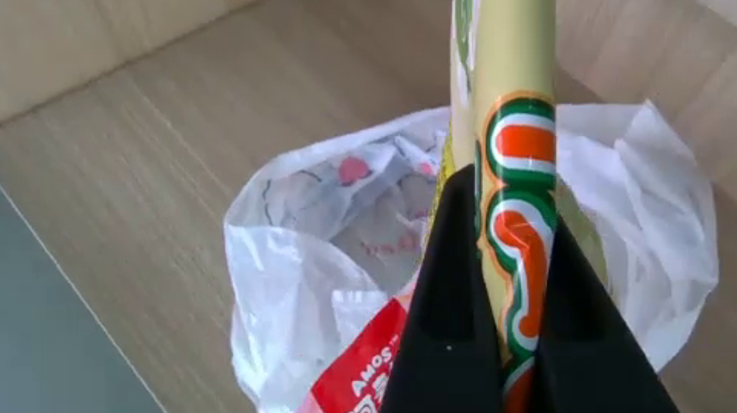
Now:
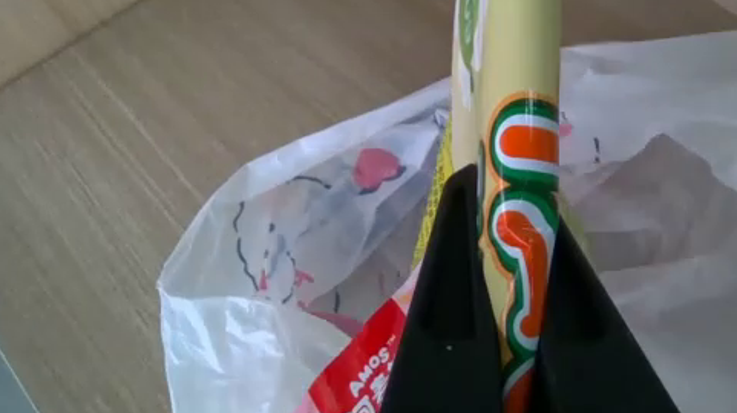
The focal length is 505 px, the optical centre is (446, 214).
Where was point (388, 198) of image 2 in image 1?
[359, 190]
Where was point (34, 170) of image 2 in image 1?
[93, 157]
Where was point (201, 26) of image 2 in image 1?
[223, 66]
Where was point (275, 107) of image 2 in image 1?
[278, 128]
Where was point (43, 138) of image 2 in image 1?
[100, 135]
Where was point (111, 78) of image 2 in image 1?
[153, 96]
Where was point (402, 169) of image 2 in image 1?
[370, 172]
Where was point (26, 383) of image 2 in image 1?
[91, 303]
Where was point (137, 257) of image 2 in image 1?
[174, 223]
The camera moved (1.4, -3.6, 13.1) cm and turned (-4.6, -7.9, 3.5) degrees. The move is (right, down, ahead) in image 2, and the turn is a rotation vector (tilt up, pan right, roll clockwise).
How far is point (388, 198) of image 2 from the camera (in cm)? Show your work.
Same point in image 1: (359, 190)
Lens distortion: small
With the camera's turn undone = (359, 190) rotated by (4.6, 7.9, -3.5) degrees = (427, 153)
Shift in y = 153 - 198 = -45 px
Pixels from centre = 153 - 214 = -61 px
Depth = (focal length · move down - pixels from centre · move ahead) / shift = (505 · (-3.6) - (-61) · 13.1) / (-45) = (-1818 - (-799.1)) / (-45) = -1018.9 / (-45) = 22.6 cm
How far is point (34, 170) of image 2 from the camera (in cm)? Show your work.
Same point in image 1: (93, 157)
Lens distortion: small
With the camera's turn undone = (93, 157) rotated by (4.6, 7.9, -3.5) degrees = (181, 140)
Shift in x = 181 - 34 = 147 px
Pixels from centre = 181 - 446 = -265 px
Depth = (focal length · move right - pixels from centre · move ahead) / shift = (505 · 1.4 - (-265) · 13.1) / 147 = (707 - (-3471.5)) / 147 = 4178.5 / 147 = 28.4 cm
